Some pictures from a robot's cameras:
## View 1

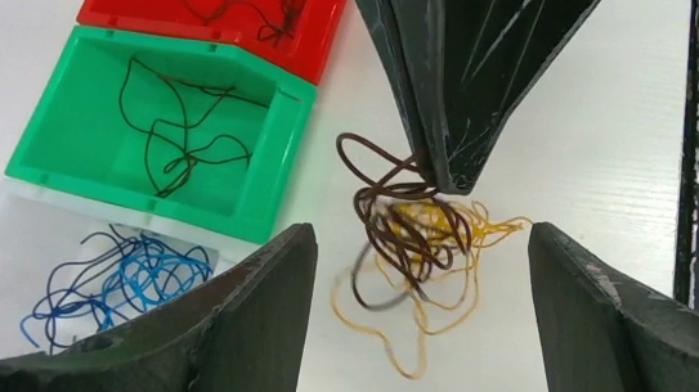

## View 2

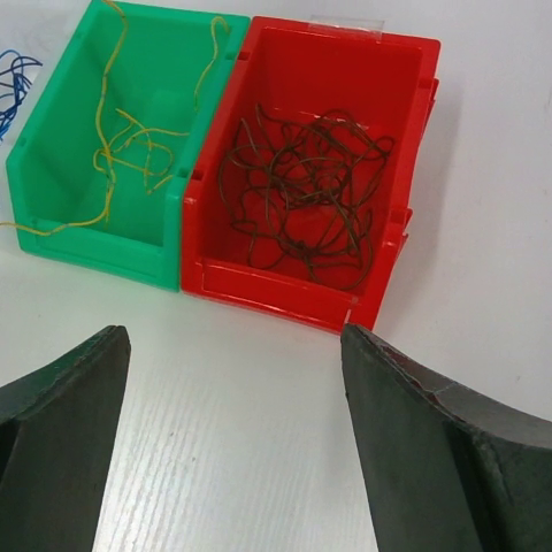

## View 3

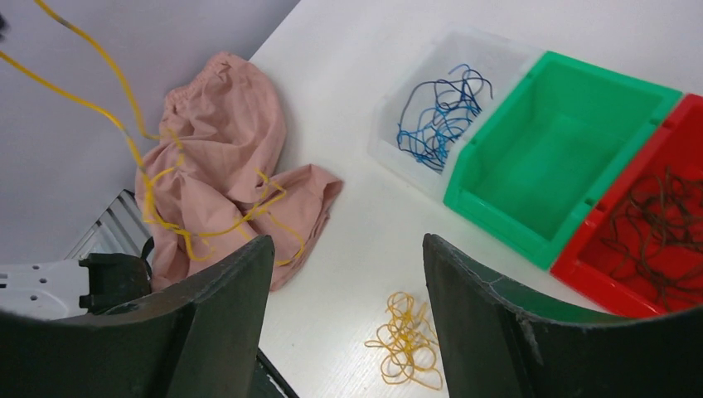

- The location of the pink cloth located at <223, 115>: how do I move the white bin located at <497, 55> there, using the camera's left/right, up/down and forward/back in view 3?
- 37.9 cm left, then 2.0 cm down, then 20.1 cm forward
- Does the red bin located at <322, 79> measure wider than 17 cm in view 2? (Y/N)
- N
